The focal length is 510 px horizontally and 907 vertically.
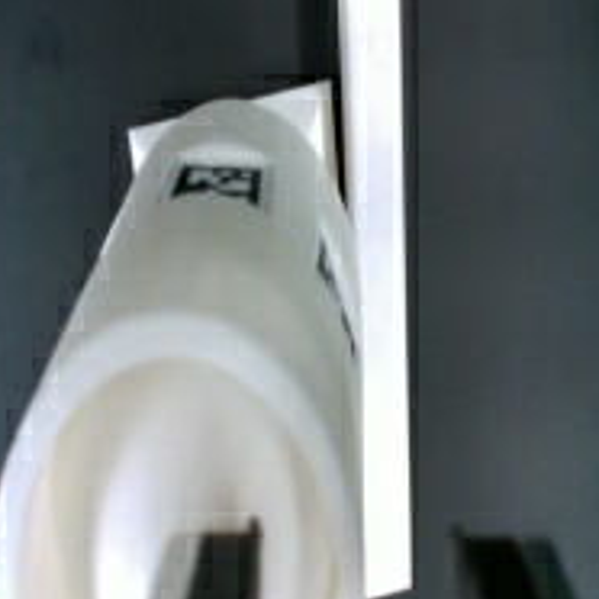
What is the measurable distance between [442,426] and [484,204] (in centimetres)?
6.3

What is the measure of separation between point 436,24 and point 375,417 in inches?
3.97

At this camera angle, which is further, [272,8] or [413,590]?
[413,590]

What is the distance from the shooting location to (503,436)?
248mm

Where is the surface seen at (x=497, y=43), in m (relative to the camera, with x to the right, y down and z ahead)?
(0.088, -0.064, 0.224)

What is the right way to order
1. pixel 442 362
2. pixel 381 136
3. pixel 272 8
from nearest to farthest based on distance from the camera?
pixel 381 136 < pixel 272 8 < pixel 442 362

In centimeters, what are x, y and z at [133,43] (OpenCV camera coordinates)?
(-7.1, -6.2, 22.1)

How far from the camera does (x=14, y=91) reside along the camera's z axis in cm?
22.3

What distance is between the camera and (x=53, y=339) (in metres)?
0.237

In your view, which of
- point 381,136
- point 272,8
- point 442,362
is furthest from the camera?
point 442,362

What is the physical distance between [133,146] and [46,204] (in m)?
0.042

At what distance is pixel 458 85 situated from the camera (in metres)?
0.226

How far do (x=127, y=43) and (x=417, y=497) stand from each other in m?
0.179

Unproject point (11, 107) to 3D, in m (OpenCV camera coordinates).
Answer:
(-0.123, -0.046, 0.224)

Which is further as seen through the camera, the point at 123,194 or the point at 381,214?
the point at 123,194

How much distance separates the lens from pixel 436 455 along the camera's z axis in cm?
24.9

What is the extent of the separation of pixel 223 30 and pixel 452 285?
12.3cm

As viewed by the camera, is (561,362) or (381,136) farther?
(561,362)

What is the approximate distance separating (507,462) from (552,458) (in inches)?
0.90

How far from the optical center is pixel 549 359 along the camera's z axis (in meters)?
0.244

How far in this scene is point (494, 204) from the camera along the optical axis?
233mm

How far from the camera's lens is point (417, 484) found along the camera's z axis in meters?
0.250

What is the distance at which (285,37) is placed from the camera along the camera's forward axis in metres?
0.222
